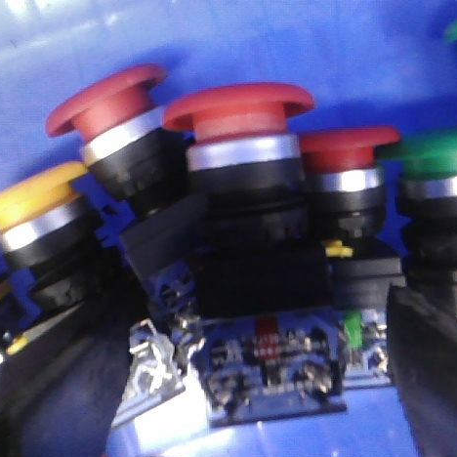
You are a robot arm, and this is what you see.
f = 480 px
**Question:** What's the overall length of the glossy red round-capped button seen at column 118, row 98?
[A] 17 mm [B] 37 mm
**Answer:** [B]

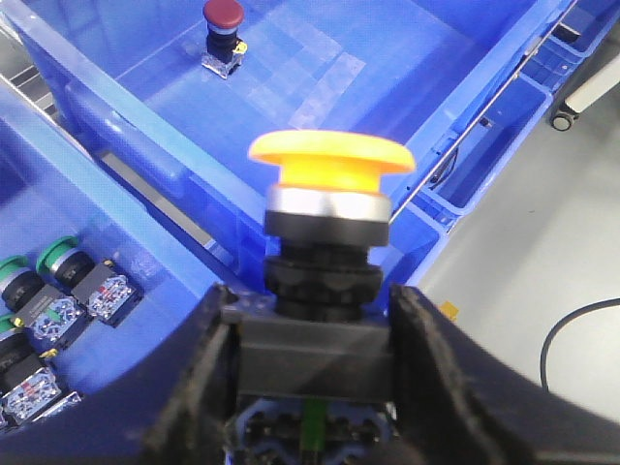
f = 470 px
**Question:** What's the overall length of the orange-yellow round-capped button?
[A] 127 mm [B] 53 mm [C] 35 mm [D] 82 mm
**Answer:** [C]

